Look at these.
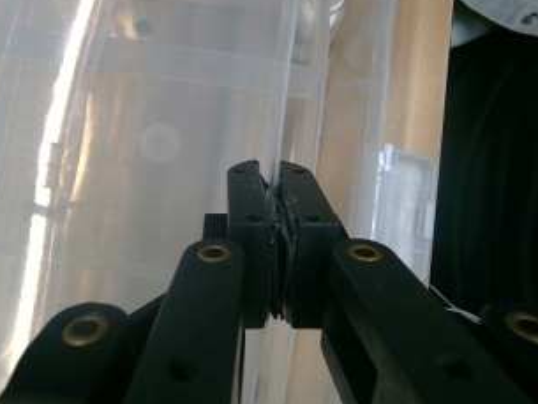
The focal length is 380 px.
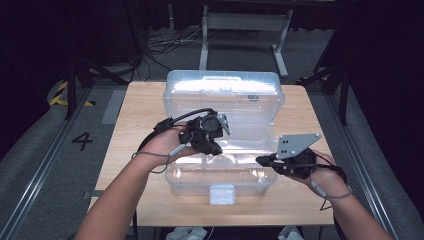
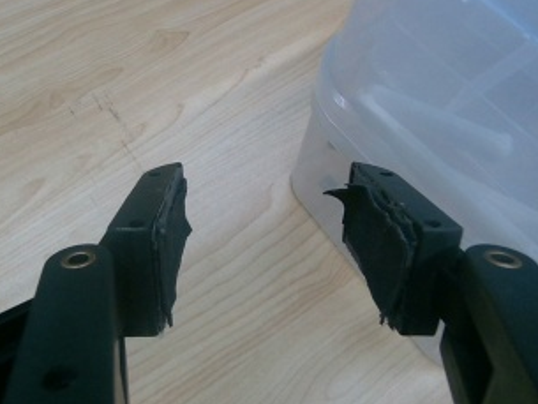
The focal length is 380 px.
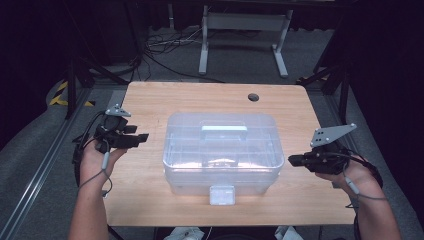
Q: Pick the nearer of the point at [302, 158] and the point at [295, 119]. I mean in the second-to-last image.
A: The point at [302, 158].
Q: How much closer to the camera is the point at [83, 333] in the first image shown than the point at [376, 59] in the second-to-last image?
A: 4.2 inches.
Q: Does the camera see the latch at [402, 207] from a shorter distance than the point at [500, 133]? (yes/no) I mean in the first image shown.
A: Yes.
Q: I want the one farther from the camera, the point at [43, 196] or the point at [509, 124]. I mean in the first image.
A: The point at [509, 124].
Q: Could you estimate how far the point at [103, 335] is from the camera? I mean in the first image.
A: 2.3 inches.
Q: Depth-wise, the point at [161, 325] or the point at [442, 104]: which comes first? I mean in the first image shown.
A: The point at [161, 325].
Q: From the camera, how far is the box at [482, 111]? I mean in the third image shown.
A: 5.6 inches.
